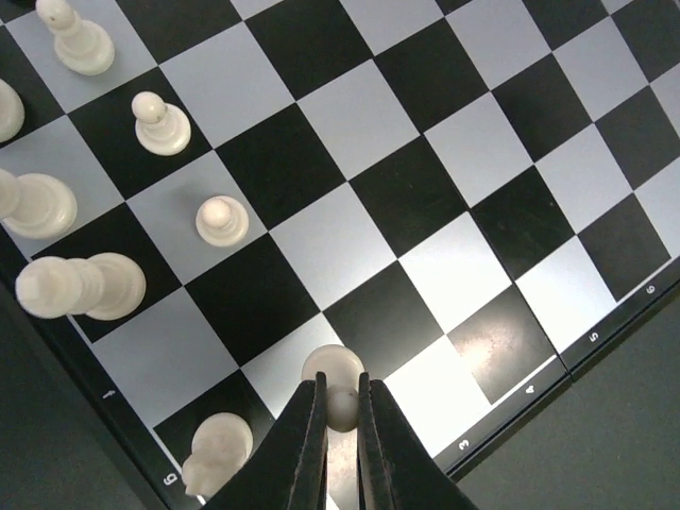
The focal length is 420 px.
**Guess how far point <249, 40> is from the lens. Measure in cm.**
Roughly 13.6 centimeters from the viewpoint.

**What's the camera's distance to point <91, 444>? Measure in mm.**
About 137 millimeters from the camera.

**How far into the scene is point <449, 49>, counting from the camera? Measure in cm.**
I'd say 14.9 centimeters.

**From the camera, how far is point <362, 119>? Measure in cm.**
Depth: 14.2 centimeters.

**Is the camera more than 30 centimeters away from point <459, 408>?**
no

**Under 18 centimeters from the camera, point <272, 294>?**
yes

